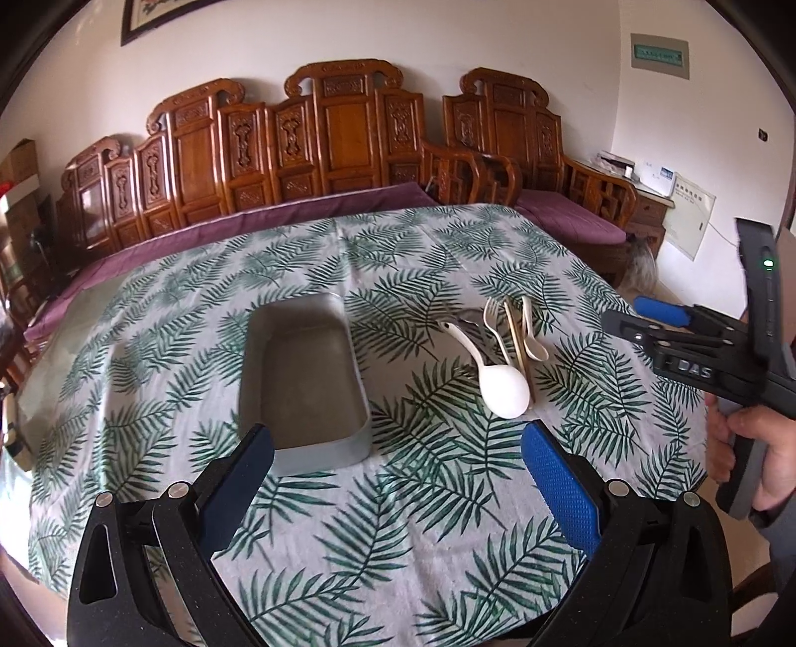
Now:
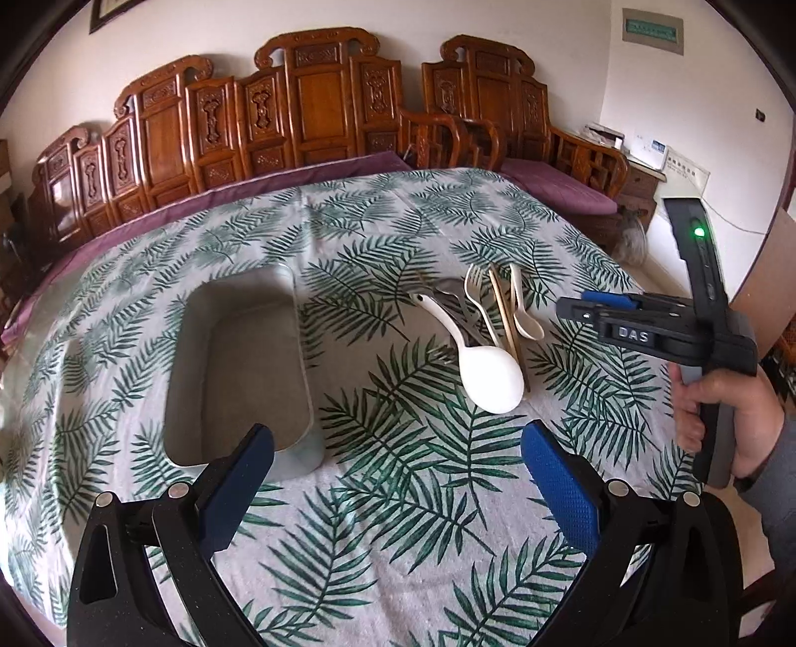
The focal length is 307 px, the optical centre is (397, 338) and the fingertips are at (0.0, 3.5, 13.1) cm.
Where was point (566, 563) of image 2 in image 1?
[565, 539]
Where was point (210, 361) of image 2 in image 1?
[267, 372]
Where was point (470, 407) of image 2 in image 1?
[487, 413]
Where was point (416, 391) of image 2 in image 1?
[444, 400]
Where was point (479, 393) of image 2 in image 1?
[494, 402]
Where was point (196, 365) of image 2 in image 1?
[256, 374]
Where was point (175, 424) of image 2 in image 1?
[245, 421]
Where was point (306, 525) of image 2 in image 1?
[355, 503]
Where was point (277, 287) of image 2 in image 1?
[328, 313]
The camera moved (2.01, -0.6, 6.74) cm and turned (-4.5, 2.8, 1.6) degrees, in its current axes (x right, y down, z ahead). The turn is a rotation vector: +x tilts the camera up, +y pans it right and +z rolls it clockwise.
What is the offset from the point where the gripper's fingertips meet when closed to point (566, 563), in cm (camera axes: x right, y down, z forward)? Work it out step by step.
Match in image 1: (565, 539)
Lens distortion: too large to triangulate
Depth ≈ 15.6 cm
Right of the camera ≈ 12.6 cm
Down from the camera ≈ 16.7 cm
Offset = (right, down, depth) - fingertips = (12.6, 16.7, 15.6) - (0.0, 3.5, 13.1) = (12.6, 13.2, 2.5) cm
Between the fingers? no
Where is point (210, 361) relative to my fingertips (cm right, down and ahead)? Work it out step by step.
Match in image 1: (267, 372)
Lens distortion: too large to triangulate
Depth ≈ 27.0 cm
Right of the camera ≈ -19.1 cm
Down from the camera ≈ 2.3 cm
Offset = (right, down, depth) - fingertips = (-19.1, 2.3, 27.0) - (0.0, 3.5, 13.1) = (-19.1, -1.2, 13.9) cm
Between the fingers? no
